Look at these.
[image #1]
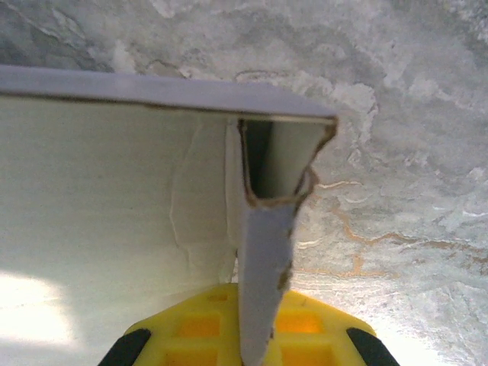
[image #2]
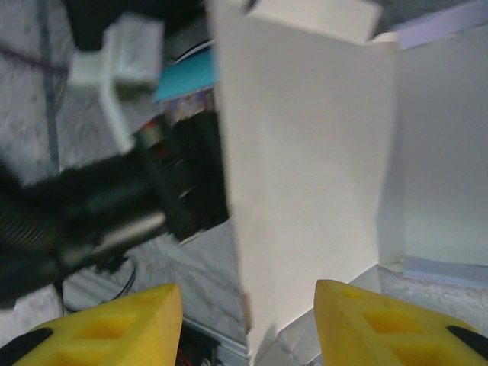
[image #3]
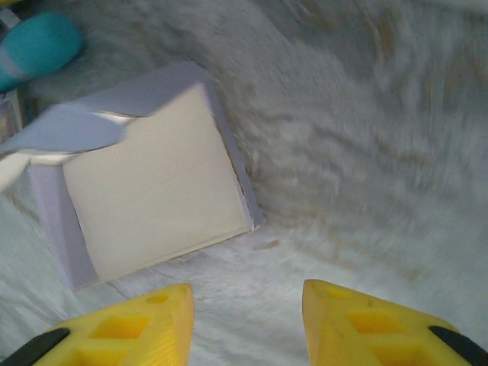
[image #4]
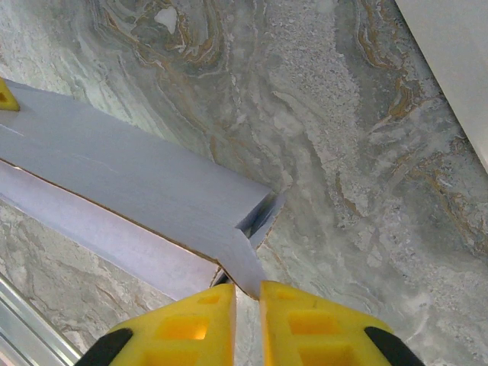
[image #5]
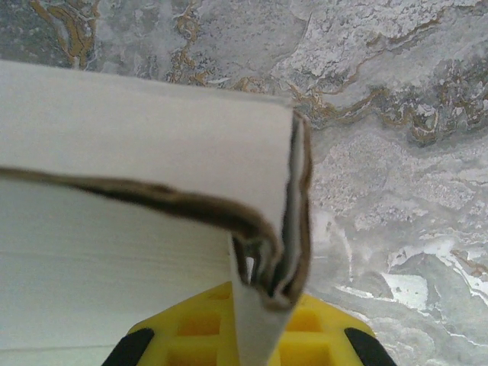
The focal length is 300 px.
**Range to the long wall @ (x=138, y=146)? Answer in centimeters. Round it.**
11 cm

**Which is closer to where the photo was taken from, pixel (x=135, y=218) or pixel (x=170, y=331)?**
Pixel (x=170, y=331)

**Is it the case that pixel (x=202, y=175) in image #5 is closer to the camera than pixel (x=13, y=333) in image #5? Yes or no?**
Yes

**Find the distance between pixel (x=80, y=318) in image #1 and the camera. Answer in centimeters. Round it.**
11 cm

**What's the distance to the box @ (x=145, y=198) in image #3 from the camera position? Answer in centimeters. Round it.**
28 cm

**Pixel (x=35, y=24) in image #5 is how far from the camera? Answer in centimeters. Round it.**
13 cm

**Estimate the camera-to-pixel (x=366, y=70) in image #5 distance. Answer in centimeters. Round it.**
16 cm

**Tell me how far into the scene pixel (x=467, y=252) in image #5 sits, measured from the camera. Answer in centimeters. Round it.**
18 cm

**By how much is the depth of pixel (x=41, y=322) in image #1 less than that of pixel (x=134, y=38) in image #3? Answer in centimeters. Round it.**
16 cm

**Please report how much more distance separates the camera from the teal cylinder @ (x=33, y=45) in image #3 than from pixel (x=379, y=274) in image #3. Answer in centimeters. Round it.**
5 cm

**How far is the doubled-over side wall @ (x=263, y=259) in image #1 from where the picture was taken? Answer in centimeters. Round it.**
5 cm

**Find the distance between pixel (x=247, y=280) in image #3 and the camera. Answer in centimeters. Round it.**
25 cm

